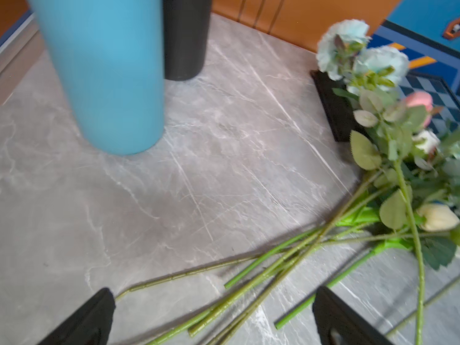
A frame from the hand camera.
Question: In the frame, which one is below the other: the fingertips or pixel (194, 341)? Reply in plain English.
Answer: In the frame, pixel (194, 341) is below the fingertips.

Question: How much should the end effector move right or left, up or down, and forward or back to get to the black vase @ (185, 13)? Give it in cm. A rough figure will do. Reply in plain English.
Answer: You'd move 3 centimetres left, 14 centimetres up and 24 centimetres forward.

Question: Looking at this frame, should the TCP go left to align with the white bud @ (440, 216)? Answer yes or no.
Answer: No.

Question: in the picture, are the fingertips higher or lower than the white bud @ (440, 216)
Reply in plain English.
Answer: The fingertips are lower in the picture.

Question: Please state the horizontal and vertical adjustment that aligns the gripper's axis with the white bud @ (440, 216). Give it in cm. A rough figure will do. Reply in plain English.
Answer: The sideways and vertical offset from the gripper's axis to the white bud @ (440, 216) is 29 centimetres right and 7 centimetres down.

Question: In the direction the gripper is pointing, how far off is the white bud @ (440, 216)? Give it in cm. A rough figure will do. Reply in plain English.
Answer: Roughly 16 centimetres.

